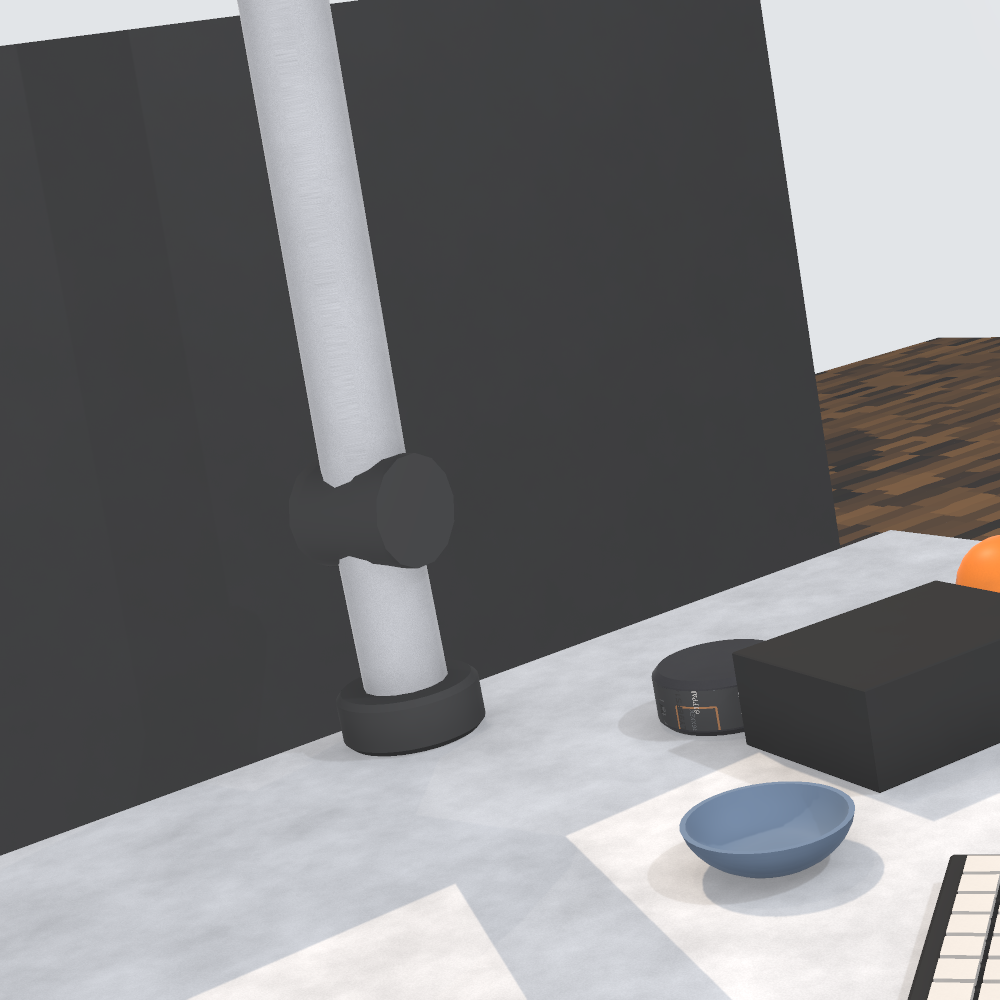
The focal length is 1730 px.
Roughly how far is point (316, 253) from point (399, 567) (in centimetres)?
20.3

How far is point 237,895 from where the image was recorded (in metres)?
0.93

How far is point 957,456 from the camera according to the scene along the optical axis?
4.88 meters

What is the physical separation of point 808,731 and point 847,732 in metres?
0.04

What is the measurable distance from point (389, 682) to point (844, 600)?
14.03 inches

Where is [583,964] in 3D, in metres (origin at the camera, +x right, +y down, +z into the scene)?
(0.038, 0.209, 0.780)

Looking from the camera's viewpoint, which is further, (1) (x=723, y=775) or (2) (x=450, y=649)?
(2) (x=450, y=649)

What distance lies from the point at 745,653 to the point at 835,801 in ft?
0.49

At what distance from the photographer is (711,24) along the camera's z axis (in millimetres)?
1392

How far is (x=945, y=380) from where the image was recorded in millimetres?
6095

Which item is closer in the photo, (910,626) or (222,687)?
(910,626)

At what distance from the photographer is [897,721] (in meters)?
0.91

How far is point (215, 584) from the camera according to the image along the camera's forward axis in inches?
47.28

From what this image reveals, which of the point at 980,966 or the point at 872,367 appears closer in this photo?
the point at 980,966

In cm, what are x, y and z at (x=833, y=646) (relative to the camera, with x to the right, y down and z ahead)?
(18.8, 8.2, 97.4)

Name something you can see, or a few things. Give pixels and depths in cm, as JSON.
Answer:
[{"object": "bowl", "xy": [768, 827], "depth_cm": 87.6}]

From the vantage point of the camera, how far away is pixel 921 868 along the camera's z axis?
813 mm

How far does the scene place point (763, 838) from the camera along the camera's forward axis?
0.87 metres
